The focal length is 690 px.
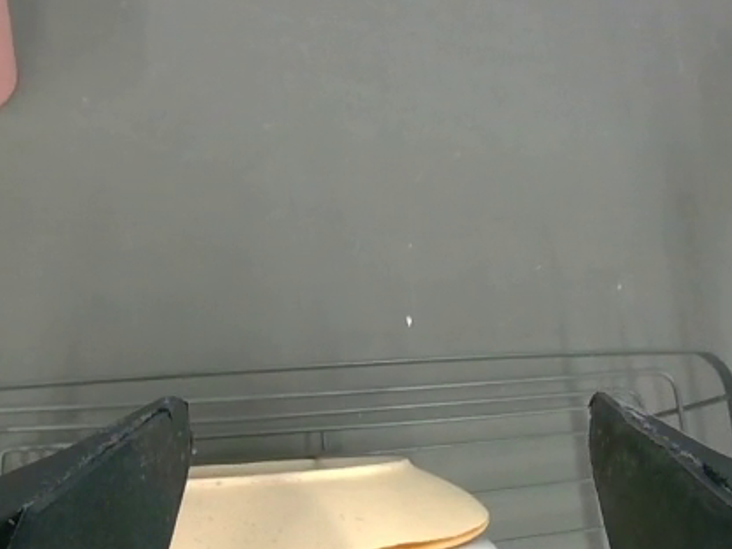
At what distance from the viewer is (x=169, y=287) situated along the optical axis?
41.2 cm

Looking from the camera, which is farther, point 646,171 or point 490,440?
point 646,171

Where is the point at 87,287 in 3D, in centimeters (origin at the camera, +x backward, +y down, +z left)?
(-39.9, 0.8, 16.1)

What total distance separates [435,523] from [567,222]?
0.324 meters

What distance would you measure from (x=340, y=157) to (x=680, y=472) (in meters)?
0.391

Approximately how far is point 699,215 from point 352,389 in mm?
320

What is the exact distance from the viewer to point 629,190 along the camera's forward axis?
529 millimetres

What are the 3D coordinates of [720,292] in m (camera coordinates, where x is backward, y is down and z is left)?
(-0.526, 0.014, -0.276)

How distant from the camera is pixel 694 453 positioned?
0.103m

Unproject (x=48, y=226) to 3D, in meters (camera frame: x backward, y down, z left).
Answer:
(-0.403, -0.028, 0.184)

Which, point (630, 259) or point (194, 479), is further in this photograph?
point (630, 259)

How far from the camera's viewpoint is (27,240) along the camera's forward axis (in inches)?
15.65

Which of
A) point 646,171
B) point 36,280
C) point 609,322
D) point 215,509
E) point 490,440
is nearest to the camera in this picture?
point 215,509

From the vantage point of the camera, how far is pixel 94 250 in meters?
0.406

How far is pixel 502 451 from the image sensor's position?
439 mm

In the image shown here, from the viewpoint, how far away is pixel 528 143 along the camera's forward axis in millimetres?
515

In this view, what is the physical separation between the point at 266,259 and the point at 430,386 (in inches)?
5.17

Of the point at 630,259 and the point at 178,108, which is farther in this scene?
the point at 630,259

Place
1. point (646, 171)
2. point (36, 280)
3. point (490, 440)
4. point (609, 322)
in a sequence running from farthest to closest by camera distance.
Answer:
point (646, 171)
point (609, 322)
point (490, 440)
point (36, 280)

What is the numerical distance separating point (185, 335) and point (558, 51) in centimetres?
36.2

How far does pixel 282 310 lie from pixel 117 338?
0.098 m

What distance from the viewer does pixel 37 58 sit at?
431 millimetres

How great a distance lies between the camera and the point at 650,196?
533 mm
